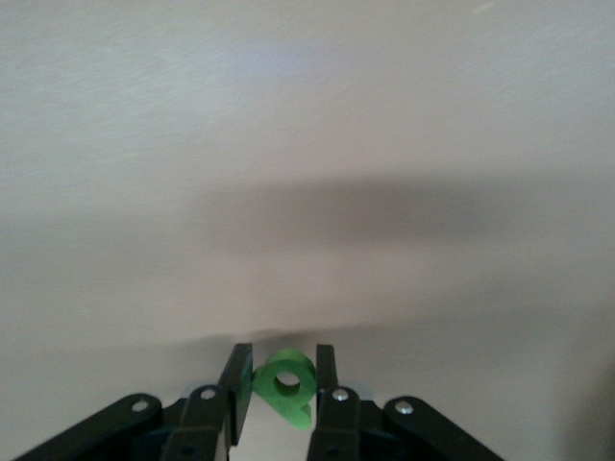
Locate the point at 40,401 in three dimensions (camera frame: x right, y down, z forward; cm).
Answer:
(-13.2, 8.4, 18.1)

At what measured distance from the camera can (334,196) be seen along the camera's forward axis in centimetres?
16.3

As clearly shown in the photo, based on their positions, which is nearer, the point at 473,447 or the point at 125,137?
the point at 473,447

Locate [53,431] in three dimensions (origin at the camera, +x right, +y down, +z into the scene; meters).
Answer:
(-0.129, 0.100, 0.185)

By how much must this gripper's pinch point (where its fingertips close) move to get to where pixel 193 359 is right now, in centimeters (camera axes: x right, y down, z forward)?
(-4.5, 0.2, 1.4)

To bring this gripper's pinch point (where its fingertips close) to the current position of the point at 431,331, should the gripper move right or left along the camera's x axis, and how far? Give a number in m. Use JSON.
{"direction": "right", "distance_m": 0.070}

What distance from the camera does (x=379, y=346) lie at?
179 mm

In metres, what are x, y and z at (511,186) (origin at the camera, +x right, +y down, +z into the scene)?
(0.090, -0.020, 0.164)

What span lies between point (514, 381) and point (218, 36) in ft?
0.692

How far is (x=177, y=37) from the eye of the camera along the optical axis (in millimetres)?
148

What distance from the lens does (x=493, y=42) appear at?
15.1 cm

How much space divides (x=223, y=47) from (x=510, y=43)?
0.117m

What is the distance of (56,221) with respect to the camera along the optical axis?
0.162 metres

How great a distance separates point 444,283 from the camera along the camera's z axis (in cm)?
17.3

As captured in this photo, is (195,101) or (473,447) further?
(195,101)

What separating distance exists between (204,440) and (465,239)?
0.437ft

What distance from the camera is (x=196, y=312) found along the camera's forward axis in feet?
0.568

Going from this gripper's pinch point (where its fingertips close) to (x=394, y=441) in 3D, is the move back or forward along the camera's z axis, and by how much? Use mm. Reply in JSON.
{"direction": "back", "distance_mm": 61}

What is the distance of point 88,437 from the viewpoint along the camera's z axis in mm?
97

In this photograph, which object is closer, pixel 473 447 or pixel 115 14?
pixel 473 447

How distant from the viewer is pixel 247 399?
150 mm

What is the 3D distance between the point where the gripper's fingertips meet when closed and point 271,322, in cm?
2.2

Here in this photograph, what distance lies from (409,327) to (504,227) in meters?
0.064

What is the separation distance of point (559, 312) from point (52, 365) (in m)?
0.246

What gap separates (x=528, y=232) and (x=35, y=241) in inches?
8.75
